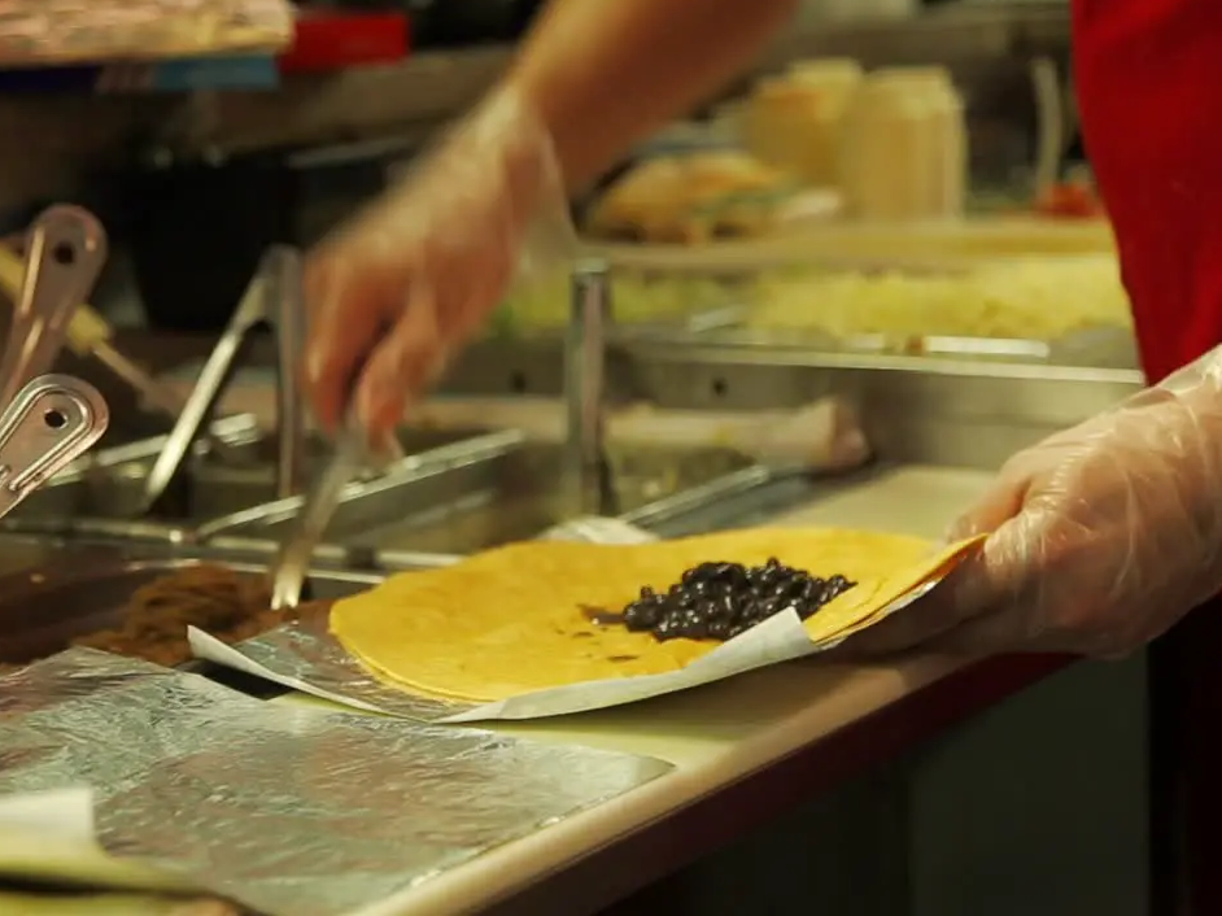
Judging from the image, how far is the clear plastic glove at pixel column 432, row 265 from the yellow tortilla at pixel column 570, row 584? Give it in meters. 0.21m or so.
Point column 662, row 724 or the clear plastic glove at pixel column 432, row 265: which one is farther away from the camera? I think the clear plastic glove at pixel column 432, row 265.
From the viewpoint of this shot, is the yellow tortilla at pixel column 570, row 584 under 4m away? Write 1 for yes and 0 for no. 1
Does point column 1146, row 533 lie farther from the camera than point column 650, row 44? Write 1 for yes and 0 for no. 0
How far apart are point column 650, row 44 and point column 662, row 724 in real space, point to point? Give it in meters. Looks like 0.57m.
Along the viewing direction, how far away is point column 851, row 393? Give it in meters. It's roughly 2.14m from the lens.
